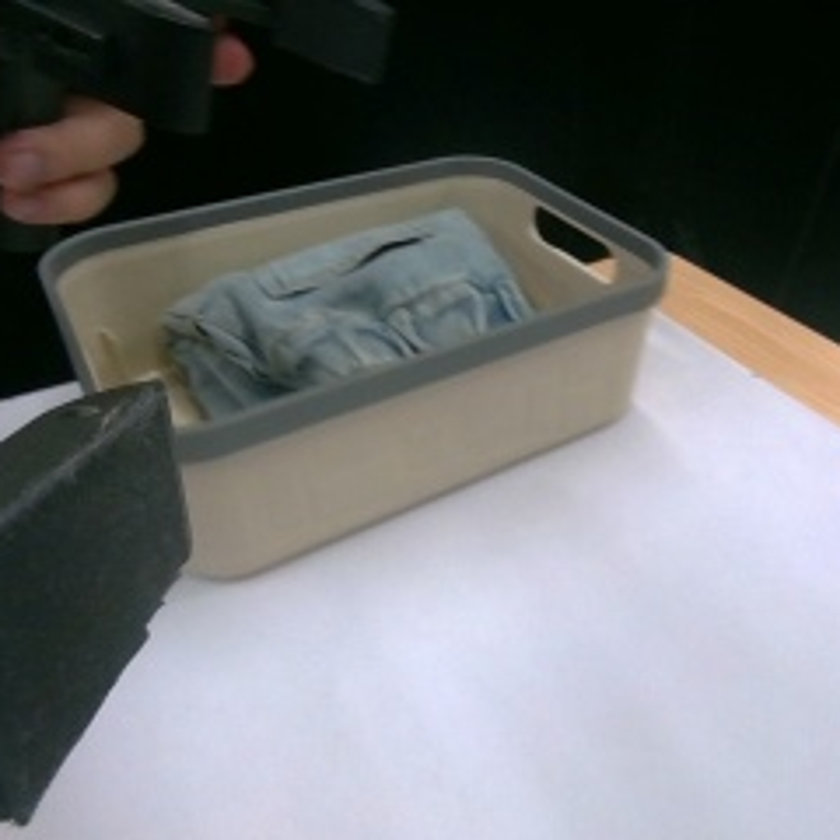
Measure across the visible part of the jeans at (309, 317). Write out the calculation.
Physical size ≈ 18.0 cm
Edge pixels: (176, 358), (501, 260)
Size in the image = √((501 - 176)² + (358 - 260)²) = 339 px
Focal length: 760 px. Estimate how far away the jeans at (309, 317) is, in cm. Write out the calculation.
Depth = focal length · physical size / size in the image = 760 · 18.0 / 339 = 40.4 cm
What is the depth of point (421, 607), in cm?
31.7
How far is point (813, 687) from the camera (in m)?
0.29
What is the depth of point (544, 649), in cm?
30.2
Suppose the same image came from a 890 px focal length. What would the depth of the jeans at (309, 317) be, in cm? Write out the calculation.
Depth = focal length · physical size / size in the image = 890 · 18.0 / 339 = 47.3 cm
